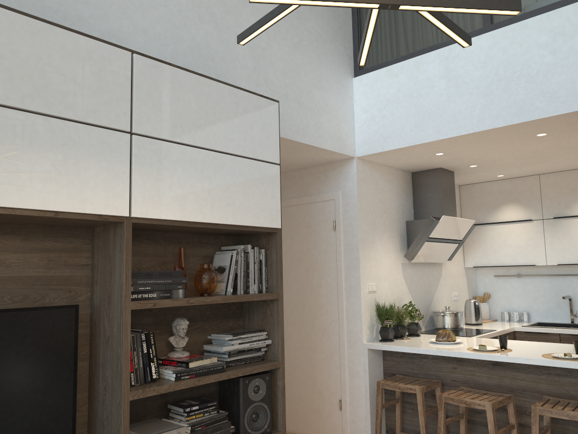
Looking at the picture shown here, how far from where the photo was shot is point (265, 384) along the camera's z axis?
2840mm

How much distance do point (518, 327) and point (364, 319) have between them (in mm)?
1882

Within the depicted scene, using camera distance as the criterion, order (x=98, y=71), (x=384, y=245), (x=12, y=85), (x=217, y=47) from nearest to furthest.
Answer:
(x=12, y=85)
(x=98, y=71)
(x=217, y=47)
(x=384, y=245)

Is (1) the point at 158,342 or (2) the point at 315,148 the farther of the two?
(2) the point at 315,148

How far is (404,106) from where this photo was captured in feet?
13.1

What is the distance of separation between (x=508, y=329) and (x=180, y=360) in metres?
3.60

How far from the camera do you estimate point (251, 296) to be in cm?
279

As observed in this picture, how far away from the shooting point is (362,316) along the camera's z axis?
4119 mm

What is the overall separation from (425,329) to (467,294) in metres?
1.06

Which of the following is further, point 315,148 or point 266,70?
point 315,148

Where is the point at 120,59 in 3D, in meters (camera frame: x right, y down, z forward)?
(-0.77, -0.72, 2.30)

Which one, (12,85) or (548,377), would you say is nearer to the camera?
(12,85)

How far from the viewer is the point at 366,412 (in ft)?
13.2

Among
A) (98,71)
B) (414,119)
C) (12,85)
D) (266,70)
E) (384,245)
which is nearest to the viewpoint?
(12,85)

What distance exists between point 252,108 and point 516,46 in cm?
192

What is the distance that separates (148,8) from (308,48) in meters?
1.44

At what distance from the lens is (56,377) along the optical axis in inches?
84.7

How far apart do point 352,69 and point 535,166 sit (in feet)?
6.69

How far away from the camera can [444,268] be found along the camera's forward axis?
532 centimetres

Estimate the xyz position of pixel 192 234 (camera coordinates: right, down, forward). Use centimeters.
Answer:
(-56, 10, 292)

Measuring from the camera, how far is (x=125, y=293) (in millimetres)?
2229

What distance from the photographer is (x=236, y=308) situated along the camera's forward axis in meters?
3.11

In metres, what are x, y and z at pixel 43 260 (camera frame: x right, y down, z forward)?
(-1.12, 0.20, 2.28)
